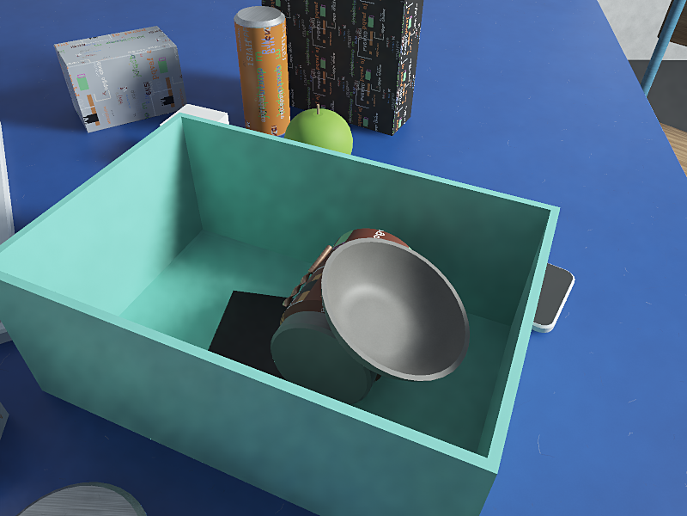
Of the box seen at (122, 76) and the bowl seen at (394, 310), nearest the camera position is the bowl.
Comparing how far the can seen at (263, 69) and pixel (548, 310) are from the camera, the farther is the can seen at (263, 69).
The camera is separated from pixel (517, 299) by 0.428 metres.
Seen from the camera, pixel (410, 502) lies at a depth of 0.282 metres.
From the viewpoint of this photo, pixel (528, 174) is 0.613 metres away.
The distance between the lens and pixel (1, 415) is 0.373 metres.
